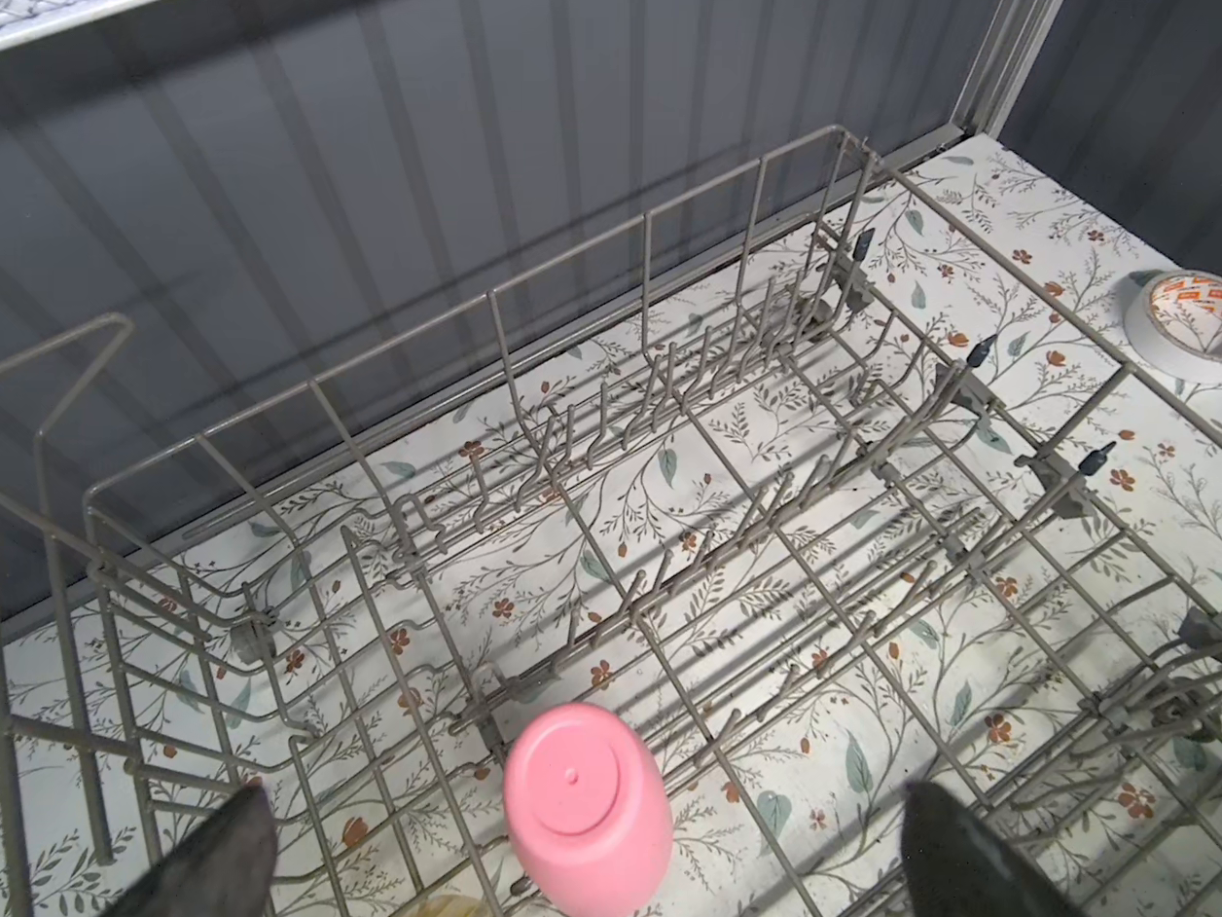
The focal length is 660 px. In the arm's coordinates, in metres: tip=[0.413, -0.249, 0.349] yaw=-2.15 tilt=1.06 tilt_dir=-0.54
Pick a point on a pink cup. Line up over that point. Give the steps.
Pink cup: at (589, 805)
Going straight down, the gripper lands at: (623, 891)
Offset right in the picture ≈ -0.011 m
Offset up in the picture ≈ 0.026 m
Picture right, in the arm's axes = (cos(yaw), sin(yaw)) = (cos(-2.15), sin(-2.15)) = (-0.547, -0.837)
Picture up, in the arm's axes = (-sin(yaw), cos(yaw)) = (0.837, -0.547)
Move = offset right × picture right + offset up × picture up = -0.011 × (-0.547, -0.837) + 0.026 × (0.837, -0.547) = (0.028, -0.005) m
Goal = tip + move = (0.413, -0.249) + (0.028, -0.005) = (0.441, -0.254) m
Length of the move = √(0.028² + (-0.005)²) = 0.028 m
Lined up before the move (within 0.02 m)? 0.028 ≥ 0.02, so no
